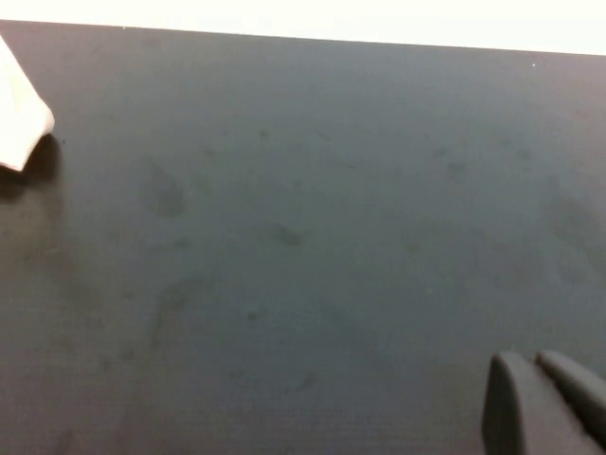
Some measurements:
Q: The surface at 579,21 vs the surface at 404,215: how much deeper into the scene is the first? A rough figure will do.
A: 0.23 m.
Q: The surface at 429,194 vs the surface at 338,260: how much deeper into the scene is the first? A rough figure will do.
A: 0.06 m.
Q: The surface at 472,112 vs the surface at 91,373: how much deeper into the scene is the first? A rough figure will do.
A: 0.22 m.
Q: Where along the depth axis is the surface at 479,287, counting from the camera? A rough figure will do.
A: 0.33 m.
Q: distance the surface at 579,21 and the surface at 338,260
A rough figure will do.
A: 0.44 m.
